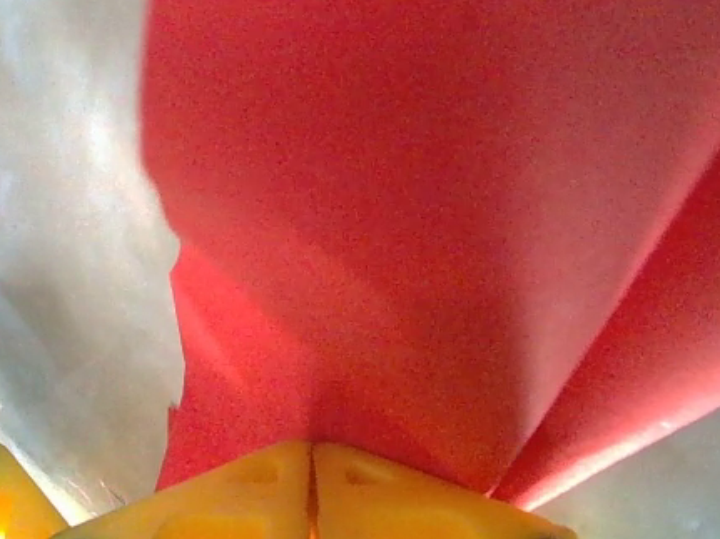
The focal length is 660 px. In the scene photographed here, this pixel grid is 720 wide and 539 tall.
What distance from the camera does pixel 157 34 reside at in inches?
3.32

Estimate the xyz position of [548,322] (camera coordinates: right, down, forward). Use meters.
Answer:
(0.018, 0.005, 0.064)

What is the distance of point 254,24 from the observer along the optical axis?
0.07m

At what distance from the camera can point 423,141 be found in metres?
0.07

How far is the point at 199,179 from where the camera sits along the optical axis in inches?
3.49

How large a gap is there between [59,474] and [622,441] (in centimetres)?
13.9

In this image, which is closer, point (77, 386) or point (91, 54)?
point (91, 54)

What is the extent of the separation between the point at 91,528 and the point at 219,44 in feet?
0.18

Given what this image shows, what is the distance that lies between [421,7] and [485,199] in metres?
0.02

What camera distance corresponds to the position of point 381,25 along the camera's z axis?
6.3cm

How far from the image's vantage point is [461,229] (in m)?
0.07

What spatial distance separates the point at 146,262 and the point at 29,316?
52 millimetres

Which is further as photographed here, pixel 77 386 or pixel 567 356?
pixel 77 386

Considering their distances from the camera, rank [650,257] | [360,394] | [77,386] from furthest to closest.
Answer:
[77,386] → [360,394] → [650,257]

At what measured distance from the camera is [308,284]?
0.08 meters

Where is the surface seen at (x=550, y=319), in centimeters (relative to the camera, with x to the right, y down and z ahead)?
(1.8, 0.5, 6.4)

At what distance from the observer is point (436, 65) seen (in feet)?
0.20

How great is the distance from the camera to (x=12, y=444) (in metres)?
0.17

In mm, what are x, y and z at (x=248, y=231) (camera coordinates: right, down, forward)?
(-15, -5, 85)

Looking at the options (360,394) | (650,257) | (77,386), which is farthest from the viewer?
(77,386)

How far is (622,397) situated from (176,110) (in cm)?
6.4
